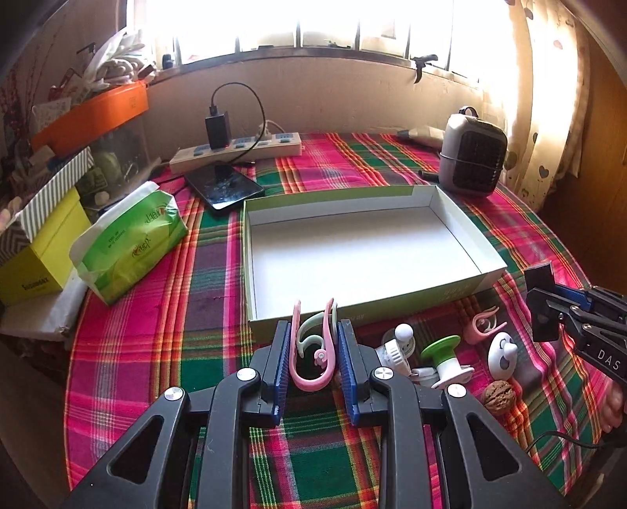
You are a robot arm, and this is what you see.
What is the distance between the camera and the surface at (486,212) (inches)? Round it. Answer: About 12 in.
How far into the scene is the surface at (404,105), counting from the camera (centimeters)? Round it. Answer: About 50 cm.
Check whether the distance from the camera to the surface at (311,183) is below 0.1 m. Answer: No.
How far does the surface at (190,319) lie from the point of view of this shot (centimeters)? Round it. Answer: About 19 cm.
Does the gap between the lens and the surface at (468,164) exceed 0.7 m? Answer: No.
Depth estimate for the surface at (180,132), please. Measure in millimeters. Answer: About 447 mm.
